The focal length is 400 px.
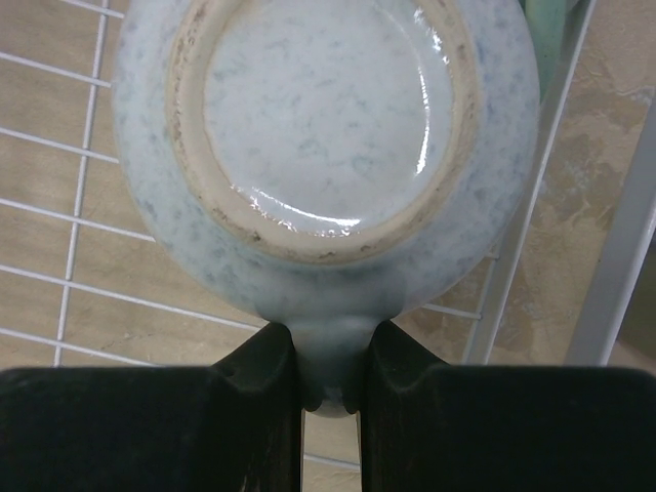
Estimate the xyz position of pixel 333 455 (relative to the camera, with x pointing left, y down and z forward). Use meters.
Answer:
(0.001, 0.115, 0.226)

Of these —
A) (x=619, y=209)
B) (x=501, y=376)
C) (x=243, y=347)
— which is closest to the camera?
(x=501, y=376)

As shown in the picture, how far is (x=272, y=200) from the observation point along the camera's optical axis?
2.84 inches

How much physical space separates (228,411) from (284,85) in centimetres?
5.3

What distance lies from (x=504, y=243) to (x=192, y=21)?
0.188 meters

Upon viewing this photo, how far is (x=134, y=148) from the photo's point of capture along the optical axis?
76mm

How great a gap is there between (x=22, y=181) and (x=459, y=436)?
236 millimetres

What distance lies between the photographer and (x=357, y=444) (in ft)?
0.739

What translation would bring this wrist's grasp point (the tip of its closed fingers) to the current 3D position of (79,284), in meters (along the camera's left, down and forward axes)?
(0.130, 0.001, 0.055)

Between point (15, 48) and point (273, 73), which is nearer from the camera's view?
point (273, 73)

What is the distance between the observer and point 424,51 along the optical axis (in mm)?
68

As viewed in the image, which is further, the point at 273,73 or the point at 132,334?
the point at 132,334

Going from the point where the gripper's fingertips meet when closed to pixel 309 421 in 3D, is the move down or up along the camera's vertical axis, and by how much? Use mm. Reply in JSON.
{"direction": "down", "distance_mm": 79}

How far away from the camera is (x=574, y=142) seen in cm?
20.5

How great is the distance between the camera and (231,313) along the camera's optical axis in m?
0.210

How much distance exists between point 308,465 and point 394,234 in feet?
0.655

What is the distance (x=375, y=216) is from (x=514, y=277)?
0.170m

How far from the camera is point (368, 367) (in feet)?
0.254

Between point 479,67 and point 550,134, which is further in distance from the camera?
point 550,134

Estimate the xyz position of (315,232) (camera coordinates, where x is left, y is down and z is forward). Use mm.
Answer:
(4, -3, 72)

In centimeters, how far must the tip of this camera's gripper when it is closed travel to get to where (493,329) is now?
11.5

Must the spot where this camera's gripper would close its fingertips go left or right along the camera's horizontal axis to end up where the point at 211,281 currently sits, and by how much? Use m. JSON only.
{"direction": "left", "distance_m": 0.025}

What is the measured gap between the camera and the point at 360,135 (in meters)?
0.070

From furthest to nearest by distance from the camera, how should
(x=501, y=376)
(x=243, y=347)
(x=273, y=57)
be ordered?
(x=243, y=347), (x=273, y=57), (x=501, y=376)

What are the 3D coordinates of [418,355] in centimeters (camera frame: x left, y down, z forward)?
(-1.8, 2.2, 8.4)

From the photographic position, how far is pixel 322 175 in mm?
71
